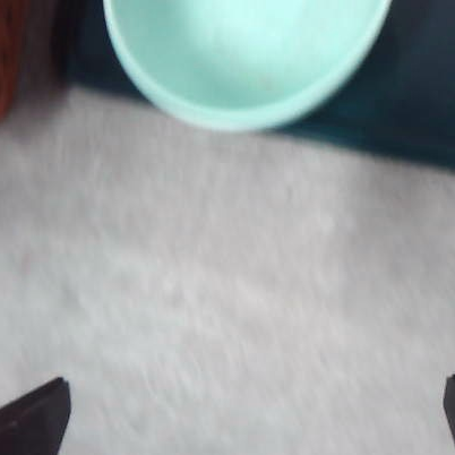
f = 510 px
After going 30 centimeters forward, am I still short of the mint-green bowl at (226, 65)?
No.
Determine if the mint-green bowl is positioned left of the end effector.
Yes.
Quick one: in the hand's frame, is the mint-green bowl up or down from the tool line, and how far?
Up: 7.5 centimeters.
